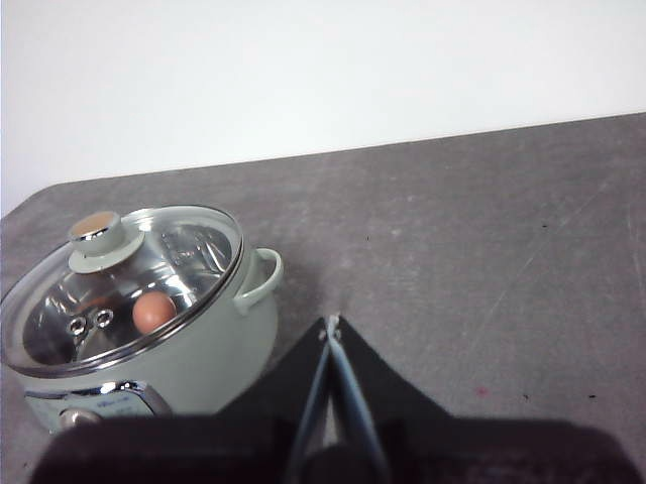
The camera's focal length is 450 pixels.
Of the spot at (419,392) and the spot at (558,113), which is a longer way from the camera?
the spot at (558,113)
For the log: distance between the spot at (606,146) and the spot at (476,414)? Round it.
49 cm
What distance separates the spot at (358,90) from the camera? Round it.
79 cm
